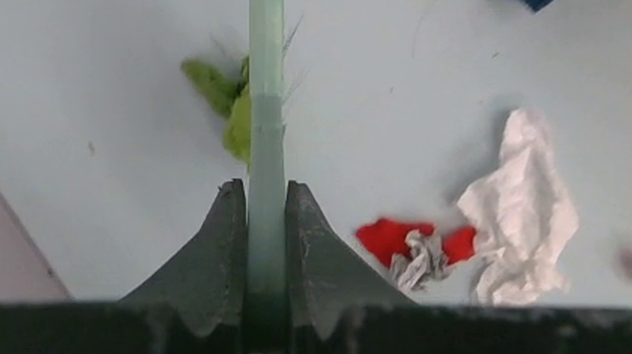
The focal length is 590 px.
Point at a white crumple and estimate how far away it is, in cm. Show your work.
Location: (520, 207)
Endpoints: (466, 217), (569, 198)
Span in pixels = √((569 − 466)² + (217 − 198)²) = 105 px
Real span ≈ 6.1 cm
Depth = focal length × real span ÷ span in pixels = 590 × 6.1 ÷ 105 = 34.3 cm
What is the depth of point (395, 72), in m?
0.38
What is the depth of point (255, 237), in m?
0.10
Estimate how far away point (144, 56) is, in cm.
44.2
